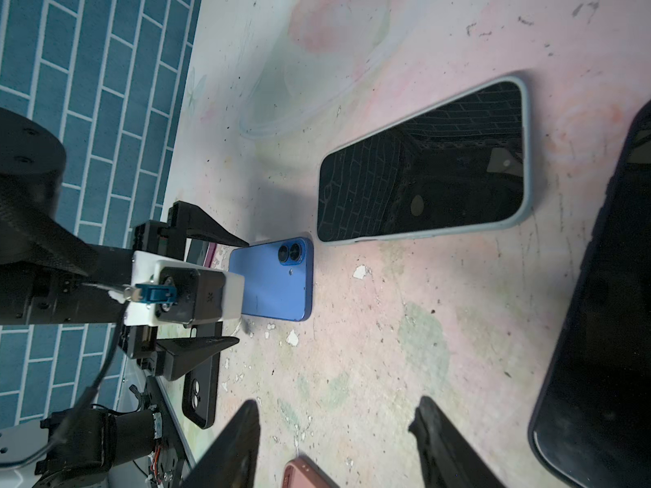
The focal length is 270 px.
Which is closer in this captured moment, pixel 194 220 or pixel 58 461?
pixel 194 220

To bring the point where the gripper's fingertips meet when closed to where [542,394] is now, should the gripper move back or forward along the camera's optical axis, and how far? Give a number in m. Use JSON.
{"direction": "forward", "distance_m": 0.024}

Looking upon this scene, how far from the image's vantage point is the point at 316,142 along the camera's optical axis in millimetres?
263

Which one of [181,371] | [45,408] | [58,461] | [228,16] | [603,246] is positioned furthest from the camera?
[45,408]

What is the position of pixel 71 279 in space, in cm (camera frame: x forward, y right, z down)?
(17.2, -15.5, 2.0)

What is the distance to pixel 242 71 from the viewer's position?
403 mm

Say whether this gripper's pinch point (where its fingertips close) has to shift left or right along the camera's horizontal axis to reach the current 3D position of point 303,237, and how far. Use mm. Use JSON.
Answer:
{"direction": "left", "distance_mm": 21}

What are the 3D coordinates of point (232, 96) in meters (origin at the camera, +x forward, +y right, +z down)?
(0.419, -0.137, -0.204)

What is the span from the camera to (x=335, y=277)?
0.736 feet

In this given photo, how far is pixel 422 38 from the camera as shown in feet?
0.642

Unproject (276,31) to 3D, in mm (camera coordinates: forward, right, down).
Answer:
(347, -60, -242)

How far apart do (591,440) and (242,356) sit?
0.290 metres

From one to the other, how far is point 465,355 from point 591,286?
0.065 meters

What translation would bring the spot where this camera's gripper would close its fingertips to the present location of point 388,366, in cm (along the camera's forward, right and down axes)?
(8.7, 4.1, 2.2)

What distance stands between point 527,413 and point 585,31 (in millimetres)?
172

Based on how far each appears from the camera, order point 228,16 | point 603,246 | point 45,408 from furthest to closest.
point 45,408
point 228,16
point 603,246

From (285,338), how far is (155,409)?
13.54 inches

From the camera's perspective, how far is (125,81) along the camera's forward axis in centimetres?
57.8

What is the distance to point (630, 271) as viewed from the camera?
0.338 feet

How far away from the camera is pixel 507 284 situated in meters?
0.139

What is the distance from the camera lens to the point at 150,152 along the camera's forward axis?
627 mm

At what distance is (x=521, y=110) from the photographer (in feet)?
0.443

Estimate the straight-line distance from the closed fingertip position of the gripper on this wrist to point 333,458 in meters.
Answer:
0.145

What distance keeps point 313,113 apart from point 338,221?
118mm

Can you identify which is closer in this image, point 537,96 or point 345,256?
point 537,96

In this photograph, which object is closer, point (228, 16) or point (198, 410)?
point (198, 410)

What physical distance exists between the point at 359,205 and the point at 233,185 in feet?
0.765
